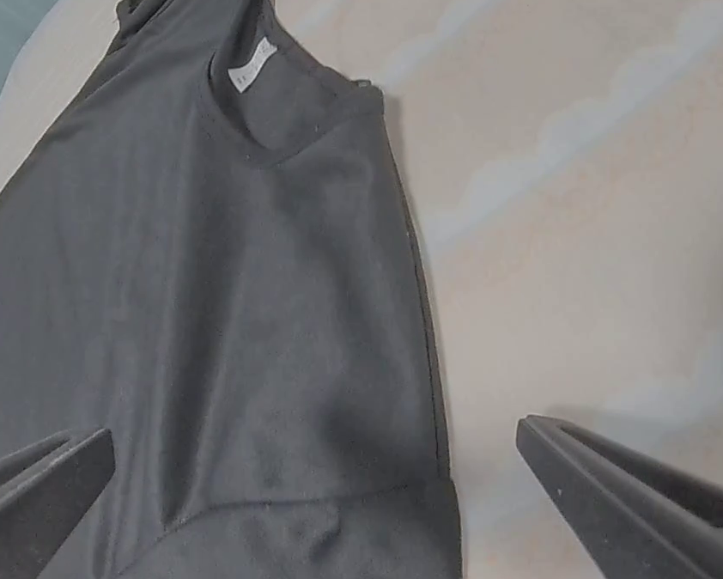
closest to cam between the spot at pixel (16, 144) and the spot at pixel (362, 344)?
the spot at pixel (362, 344)
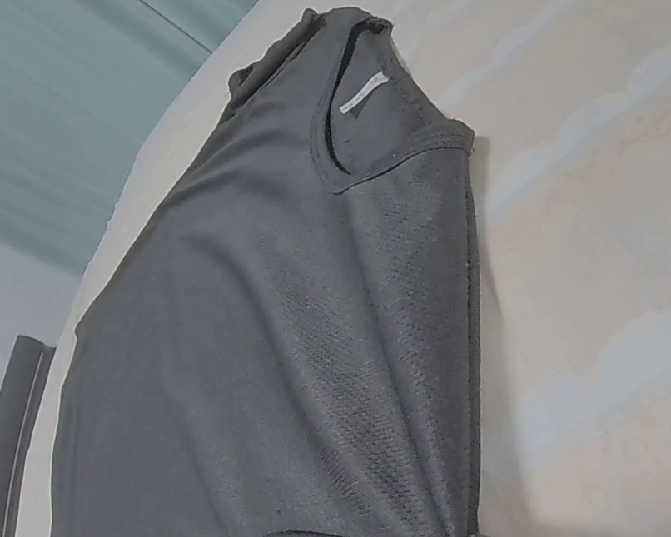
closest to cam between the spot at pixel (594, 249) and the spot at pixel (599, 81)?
the spot at pixel (594, 249)
